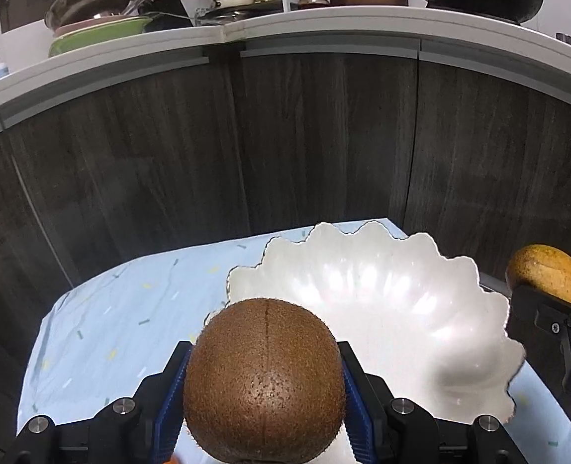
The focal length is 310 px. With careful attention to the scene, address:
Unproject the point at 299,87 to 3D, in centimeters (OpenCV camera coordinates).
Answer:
(2.8, -25.9, 50.5)

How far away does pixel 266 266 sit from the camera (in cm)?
32.1

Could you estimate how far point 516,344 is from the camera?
7.87 inches

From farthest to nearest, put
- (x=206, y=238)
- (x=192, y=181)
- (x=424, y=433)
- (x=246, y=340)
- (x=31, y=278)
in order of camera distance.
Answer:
(x=206, y=238) → (x=192, y=181) → (x=31, y=278) → (x=246, y=340) → (x=424, y=433)

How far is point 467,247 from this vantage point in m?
0.441

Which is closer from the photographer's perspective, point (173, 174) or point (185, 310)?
point (185, 310)

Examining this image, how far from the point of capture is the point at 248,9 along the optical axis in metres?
0.877

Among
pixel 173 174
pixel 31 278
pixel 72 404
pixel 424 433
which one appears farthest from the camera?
pixel 173 174

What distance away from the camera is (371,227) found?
356mm

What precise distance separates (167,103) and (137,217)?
0.222 metres

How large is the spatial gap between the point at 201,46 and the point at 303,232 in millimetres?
412

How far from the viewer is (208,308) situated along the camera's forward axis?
0.347 m

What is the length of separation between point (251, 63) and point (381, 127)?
28.2 cm

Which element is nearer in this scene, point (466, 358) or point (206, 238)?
point (466, 358)

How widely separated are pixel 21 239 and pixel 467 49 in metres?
0.702

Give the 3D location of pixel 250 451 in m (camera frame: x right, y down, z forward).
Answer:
(-0.008, 0.059, 0.067)

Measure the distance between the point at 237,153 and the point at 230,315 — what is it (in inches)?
24.77

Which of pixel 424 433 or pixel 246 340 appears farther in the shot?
pixel 246 340

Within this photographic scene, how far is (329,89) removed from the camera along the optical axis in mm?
473

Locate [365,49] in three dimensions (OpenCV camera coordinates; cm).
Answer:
(12.6, -28.1, 39.7)

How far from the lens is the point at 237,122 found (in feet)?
2.102

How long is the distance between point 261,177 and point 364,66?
345mm

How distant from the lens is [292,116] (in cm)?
54.8
